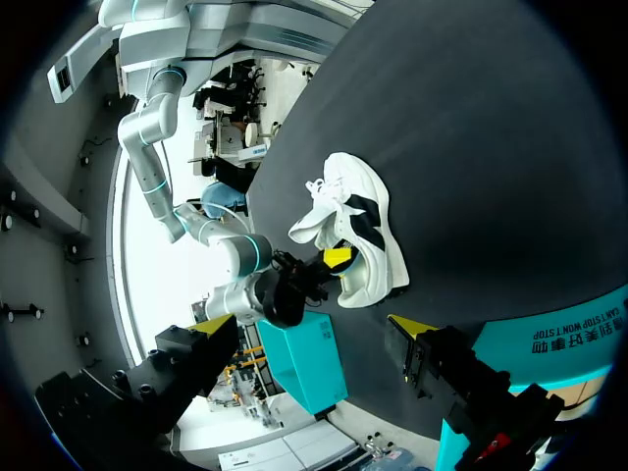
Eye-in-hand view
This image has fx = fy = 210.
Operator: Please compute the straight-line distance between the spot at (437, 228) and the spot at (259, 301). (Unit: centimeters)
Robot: 32.6 centimeters
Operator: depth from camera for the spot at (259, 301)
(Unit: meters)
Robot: 0.363 meters
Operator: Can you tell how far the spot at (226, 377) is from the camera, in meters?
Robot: 2.574 meters
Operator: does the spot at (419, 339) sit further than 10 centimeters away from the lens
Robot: Nope
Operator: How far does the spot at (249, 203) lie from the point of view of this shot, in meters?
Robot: 1.127 meters
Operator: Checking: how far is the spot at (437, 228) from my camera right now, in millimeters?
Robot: 267 millimeters
